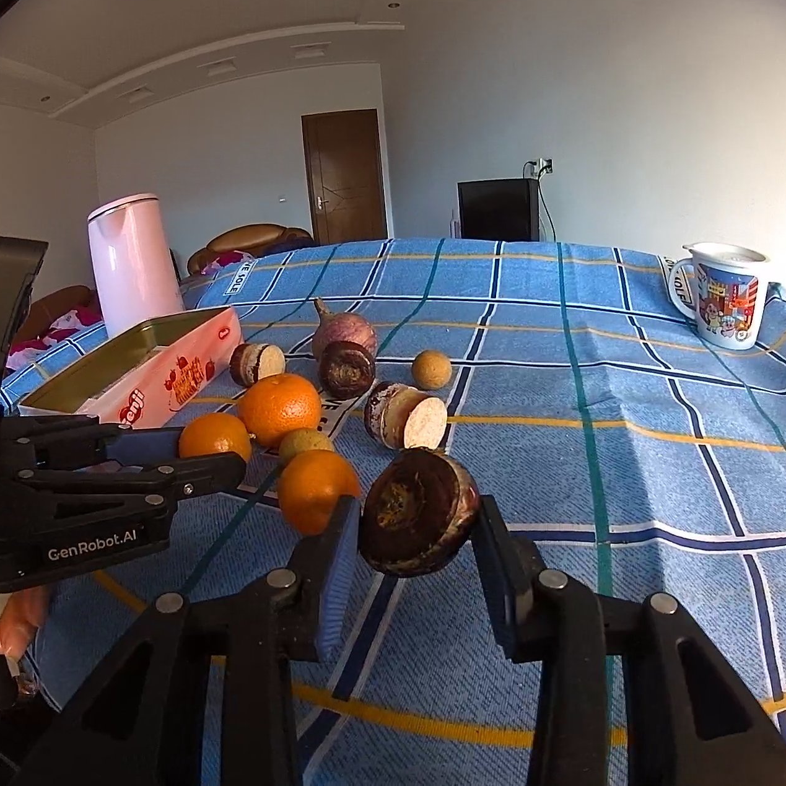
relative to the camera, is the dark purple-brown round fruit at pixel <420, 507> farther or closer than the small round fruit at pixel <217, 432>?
Closer.
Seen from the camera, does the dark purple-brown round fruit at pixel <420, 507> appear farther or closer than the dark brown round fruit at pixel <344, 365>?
Closer.
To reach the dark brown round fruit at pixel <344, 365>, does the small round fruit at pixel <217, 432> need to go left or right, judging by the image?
Right.
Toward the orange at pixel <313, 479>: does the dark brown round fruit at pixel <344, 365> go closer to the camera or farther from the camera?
Closer.
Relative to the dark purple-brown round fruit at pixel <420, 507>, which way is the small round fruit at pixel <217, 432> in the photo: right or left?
Left.
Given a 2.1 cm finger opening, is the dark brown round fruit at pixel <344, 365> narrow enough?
No.
